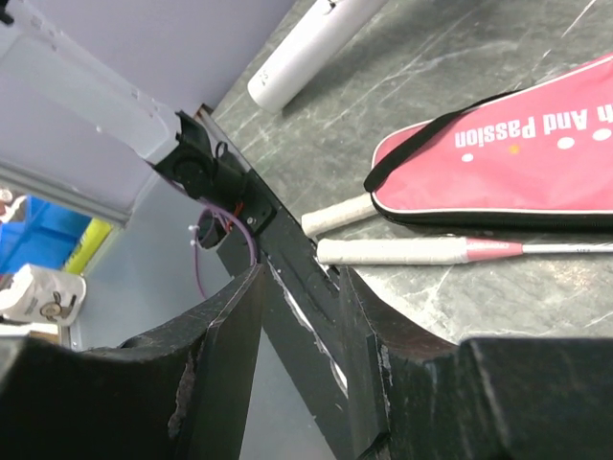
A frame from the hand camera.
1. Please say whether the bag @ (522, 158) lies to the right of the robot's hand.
yes
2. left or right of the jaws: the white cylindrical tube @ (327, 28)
right
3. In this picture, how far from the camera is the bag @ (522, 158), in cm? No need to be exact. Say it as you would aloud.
thirty-two centimetres
